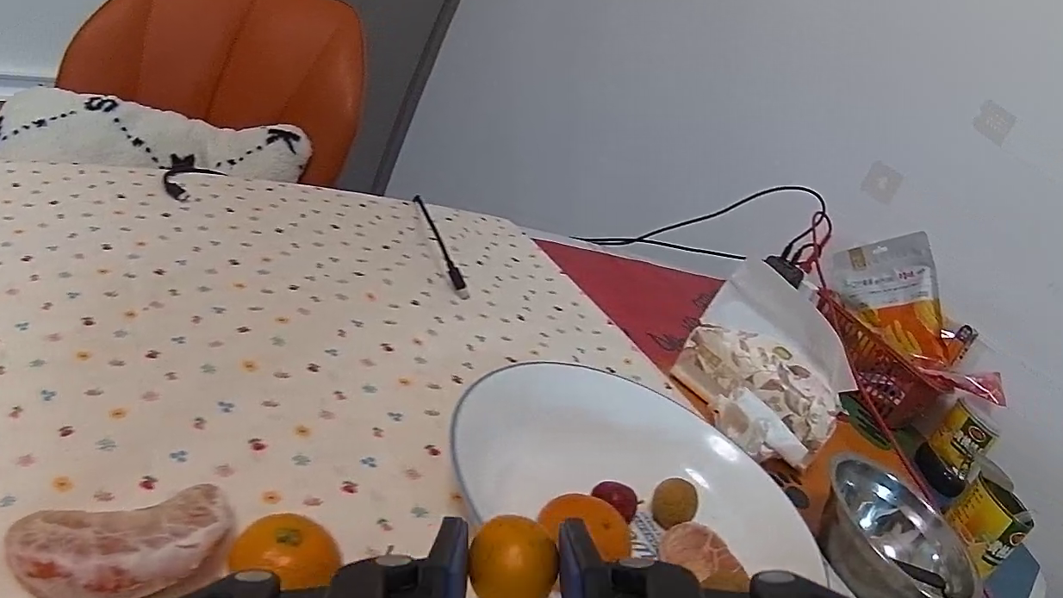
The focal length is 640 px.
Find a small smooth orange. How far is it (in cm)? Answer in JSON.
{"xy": [512, 558], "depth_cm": 13.7}
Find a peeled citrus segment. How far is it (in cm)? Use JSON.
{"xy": [76, 558], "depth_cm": 16.2}
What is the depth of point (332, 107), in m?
0.82
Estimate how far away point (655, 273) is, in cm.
77.9
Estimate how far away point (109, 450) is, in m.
0.23
